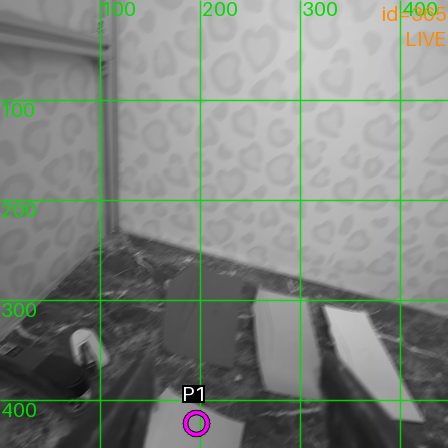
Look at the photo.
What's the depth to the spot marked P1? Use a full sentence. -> The photo places the spot marked P1 at a depth of 34.7cm.
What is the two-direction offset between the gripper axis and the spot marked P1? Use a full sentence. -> The planar move that aligns the end effector with the spot marked P1 is 5.5cm to the left and 30.0cm down.
